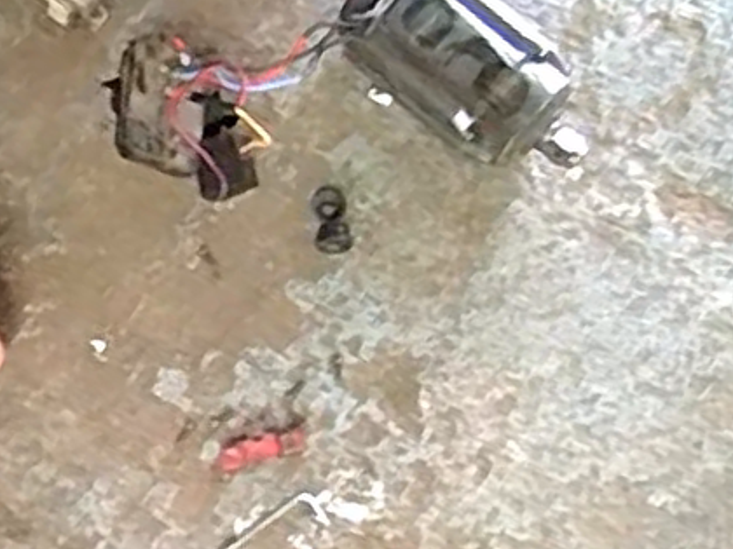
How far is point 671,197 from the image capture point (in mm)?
574

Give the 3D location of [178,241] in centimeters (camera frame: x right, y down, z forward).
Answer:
(-9.5, -1.7, 54.3)

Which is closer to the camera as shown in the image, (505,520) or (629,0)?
(505,520)

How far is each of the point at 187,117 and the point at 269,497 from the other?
7.42 inches

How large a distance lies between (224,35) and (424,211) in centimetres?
14.7

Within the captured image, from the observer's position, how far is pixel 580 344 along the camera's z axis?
0.547 metres

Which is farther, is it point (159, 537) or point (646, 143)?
point (646, 143)

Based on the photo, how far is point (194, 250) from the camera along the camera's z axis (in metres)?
0.542

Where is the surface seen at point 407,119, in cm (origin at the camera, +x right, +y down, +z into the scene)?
(2.2, -8.3, 57.0)

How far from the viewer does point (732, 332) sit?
1.818 ft

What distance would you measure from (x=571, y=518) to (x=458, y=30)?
0.240 meters

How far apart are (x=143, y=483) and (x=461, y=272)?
18.7 cm

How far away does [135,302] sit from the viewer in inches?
21.06

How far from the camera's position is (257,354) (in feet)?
1.738

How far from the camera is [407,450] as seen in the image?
20.64 inches

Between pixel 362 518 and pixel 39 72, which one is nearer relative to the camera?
pixel 362 518

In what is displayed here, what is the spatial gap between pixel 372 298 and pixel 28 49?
0.749 ft

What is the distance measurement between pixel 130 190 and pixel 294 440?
0.498 ft

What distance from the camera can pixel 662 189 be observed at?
1.888 feet

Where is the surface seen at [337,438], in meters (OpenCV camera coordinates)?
(-0.014, 0.078, 0.522)

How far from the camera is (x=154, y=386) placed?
523 mm
